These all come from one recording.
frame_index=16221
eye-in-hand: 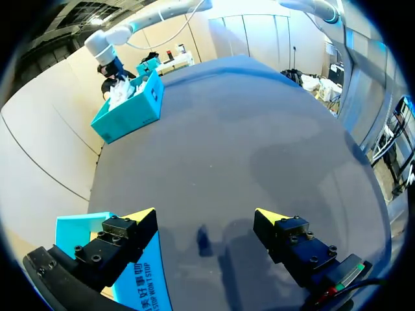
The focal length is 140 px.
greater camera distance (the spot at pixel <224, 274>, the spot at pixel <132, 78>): spot at pixel <132, 78>
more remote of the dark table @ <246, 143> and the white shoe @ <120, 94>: white shoe
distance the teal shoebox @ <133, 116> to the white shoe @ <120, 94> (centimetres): 19
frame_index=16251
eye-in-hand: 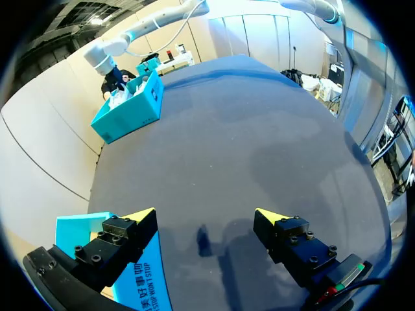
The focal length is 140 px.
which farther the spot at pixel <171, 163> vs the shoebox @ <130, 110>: shoebox @ <130, 110>
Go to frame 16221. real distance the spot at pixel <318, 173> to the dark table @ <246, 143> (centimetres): 20
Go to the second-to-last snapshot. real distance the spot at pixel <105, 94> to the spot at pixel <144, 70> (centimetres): 61
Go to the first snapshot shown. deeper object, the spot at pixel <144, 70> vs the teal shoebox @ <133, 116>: spot at pixel <144, 70>
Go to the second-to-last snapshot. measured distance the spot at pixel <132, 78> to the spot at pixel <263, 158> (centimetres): 202
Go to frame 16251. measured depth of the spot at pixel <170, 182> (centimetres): 33
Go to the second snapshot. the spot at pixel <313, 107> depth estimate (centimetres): 36
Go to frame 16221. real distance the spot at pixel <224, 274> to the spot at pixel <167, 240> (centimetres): 14
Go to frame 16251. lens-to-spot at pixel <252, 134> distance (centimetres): 36
